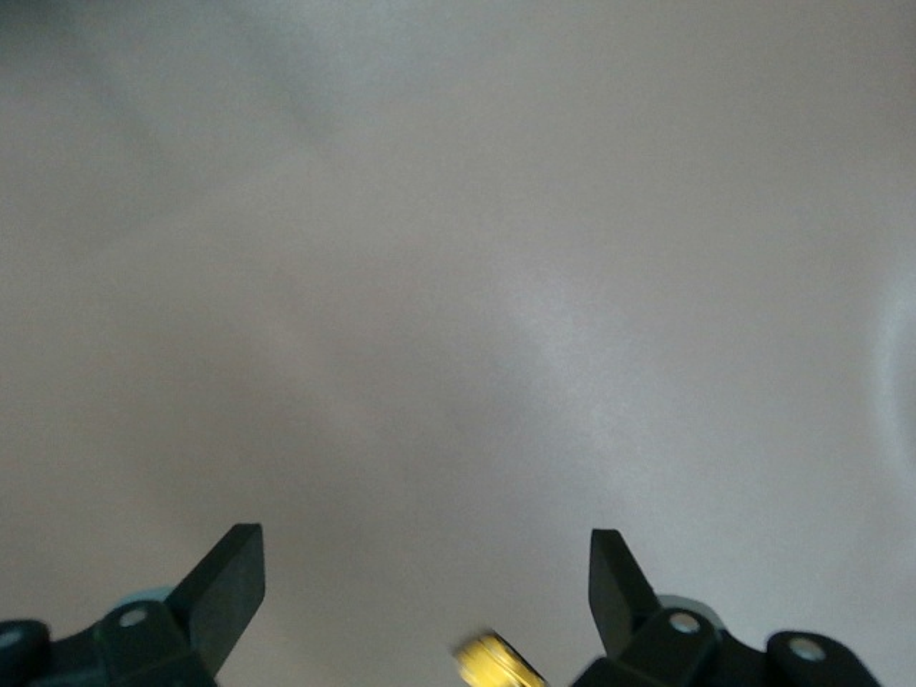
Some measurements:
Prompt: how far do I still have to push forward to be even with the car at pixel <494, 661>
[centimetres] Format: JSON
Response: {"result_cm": 32.6}

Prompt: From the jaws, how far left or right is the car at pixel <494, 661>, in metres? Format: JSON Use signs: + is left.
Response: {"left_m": -0.039}

